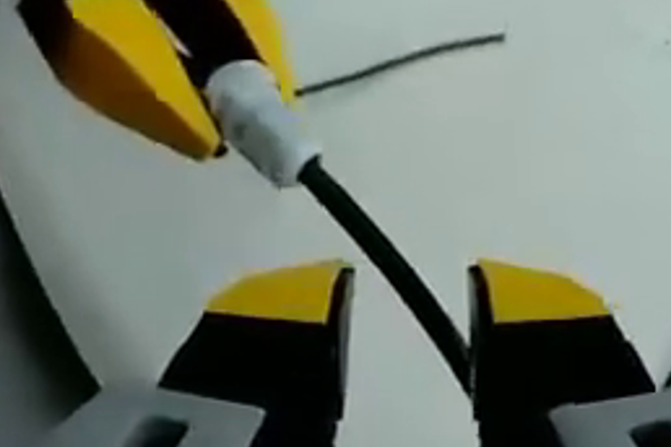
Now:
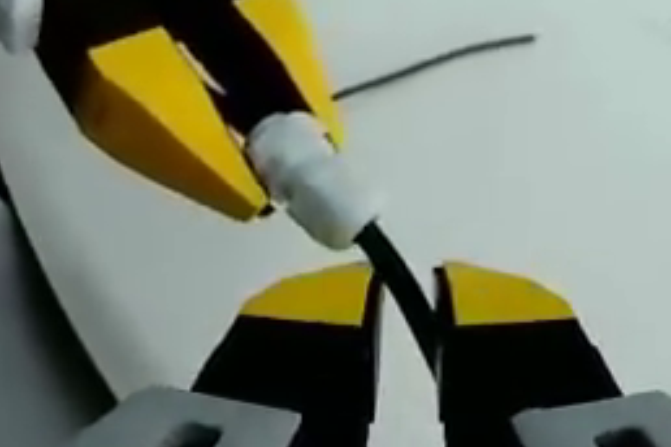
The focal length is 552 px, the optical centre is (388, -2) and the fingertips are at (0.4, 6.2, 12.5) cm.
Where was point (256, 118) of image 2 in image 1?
[213, 67]
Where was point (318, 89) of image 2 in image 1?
[273, 48]
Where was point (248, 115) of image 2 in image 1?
[207, 66]
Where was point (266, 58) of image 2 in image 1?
[225, 16]
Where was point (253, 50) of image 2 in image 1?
[214, 9]
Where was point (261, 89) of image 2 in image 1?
[220, 45]
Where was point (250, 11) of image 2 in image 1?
out of view
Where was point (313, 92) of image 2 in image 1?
[266, 47]
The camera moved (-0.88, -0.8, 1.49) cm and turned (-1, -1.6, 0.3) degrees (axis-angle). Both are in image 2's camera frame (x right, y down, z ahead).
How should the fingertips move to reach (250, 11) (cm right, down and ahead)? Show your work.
Match in image 1: out of view, so can't triangulate
Depth ≈ 14.0 cm
Right of the camera = (x - centre x) * depth / focal length = (250 - 388) * 14.0 / 552 = -3.5 cm
Down from the camera = (y - centre y) * depth / focal length = (11 - (-2)) * 14.0 / 552 = 0.3 cm
From the fingertips = (right, down, depth) - fingertips = (-3.5, 0.3, 14.0) - (0.4, 6.2, 12.5) = (-3.9, -5.9, 1.5) cm
Is that point where the fingertips would close? no
